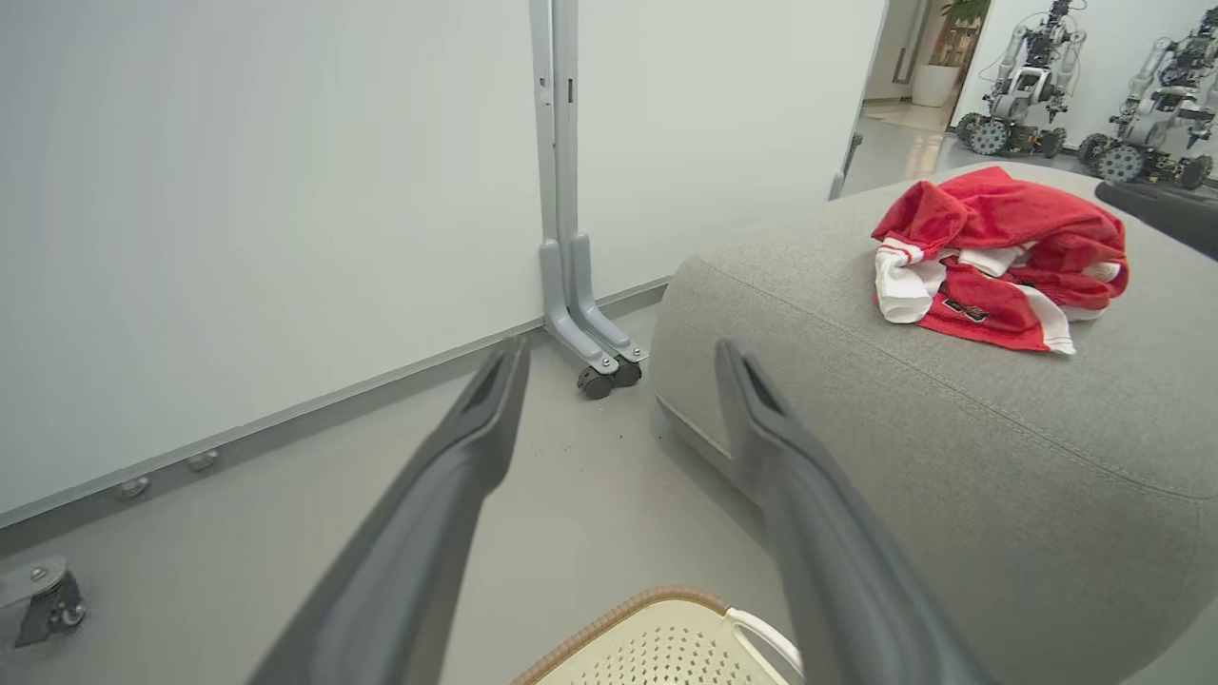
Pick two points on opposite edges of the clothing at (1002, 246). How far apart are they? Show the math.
Physical size ≈ 15.1 cm
Edges: (981, 341), (1017, 181)
Size in the image = √((1017 - 981)² + (341 - 181)²) = 164 px
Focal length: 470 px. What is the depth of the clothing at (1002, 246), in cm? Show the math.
Distance = focal length × physical size / size in the image = 470 × 15.1 / 164 = 43.3 cm
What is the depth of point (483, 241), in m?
0.76
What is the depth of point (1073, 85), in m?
2.82
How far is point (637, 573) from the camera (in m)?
0.58
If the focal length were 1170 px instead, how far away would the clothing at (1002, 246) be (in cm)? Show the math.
Distance = focal length × physical size / size in the image = 1170 × 15.1 / 164 = 107.7 cm
